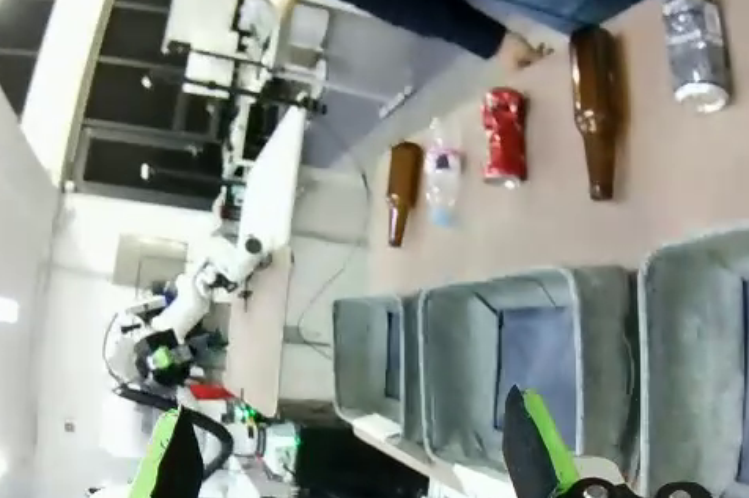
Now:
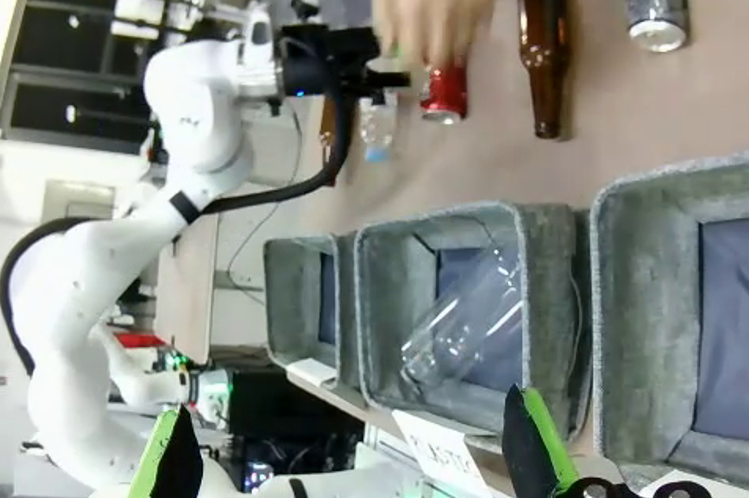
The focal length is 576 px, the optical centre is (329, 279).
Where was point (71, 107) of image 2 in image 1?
[145, 164]
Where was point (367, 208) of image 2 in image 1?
[432, 269]
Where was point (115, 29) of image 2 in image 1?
[187, 88]
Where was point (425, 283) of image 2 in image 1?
[487, 342]
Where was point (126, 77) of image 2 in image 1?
[199, 135]
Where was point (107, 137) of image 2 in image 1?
[180, 193]
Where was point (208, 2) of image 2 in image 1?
[277, 63]
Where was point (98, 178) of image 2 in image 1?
[171, 233]
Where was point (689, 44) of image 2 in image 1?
[732, 105]
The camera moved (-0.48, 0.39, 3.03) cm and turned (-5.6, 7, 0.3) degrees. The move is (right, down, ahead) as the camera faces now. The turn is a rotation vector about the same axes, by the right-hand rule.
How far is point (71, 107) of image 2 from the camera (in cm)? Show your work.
Match in image 1: (145, 164)
Lens distortion: too large to triangulate
Depth by eye ~ 523.0 cm
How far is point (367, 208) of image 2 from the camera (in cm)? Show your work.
Match in image 1: (432, 269)
Lens distortion: small
Without the rotation = (432, 269) rotated by (5.6, -7, -0.3) degrees = (361, 213)
Parallax in x = 361 - 367 = -6 px, too small to triangulate
Depth by eye ~ 92.3 cm
